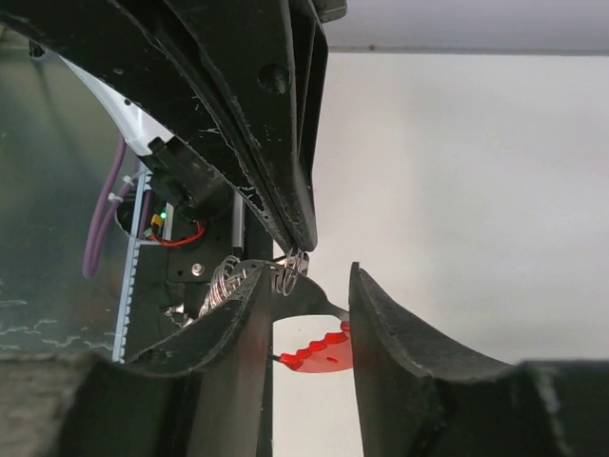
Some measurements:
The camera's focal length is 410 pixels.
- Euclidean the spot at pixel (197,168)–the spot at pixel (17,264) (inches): 10.1
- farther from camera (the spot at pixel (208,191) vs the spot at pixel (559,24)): spot at pixel (559,24)
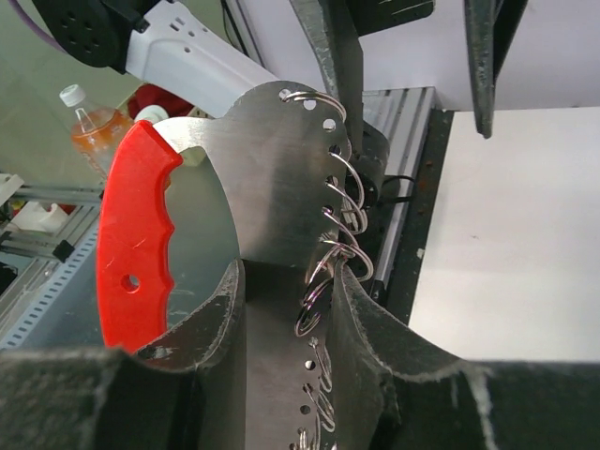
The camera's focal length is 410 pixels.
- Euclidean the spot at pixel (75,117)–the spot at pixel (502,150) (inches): 23.0
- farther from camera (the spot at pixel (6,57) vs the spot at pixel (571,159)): spot at pixel (6,57)
